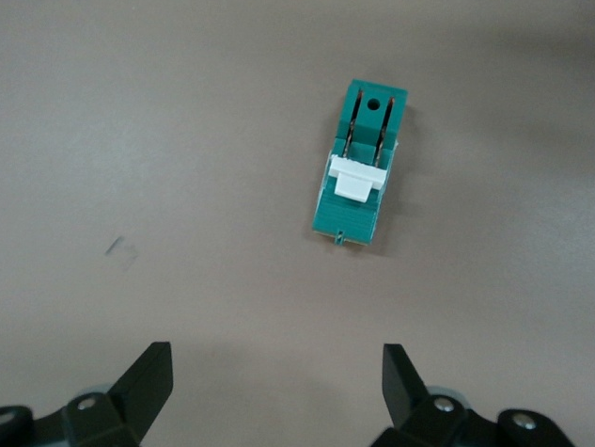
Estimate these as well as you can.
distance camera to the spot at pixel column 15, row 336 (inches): 11.8
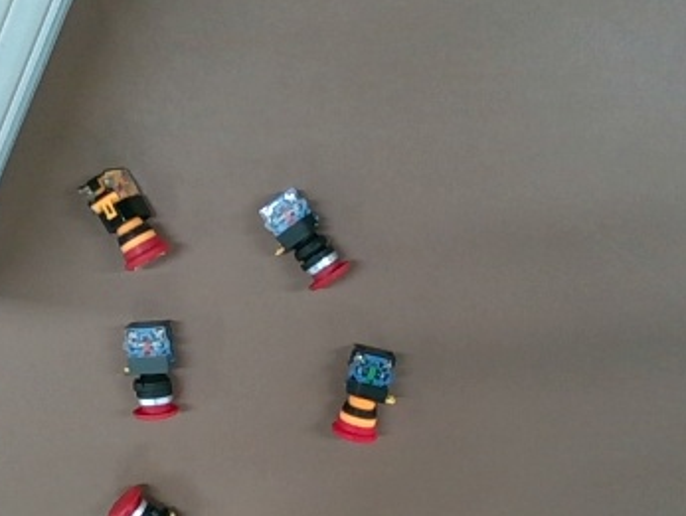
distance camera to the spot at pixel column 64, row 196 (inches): 23.8
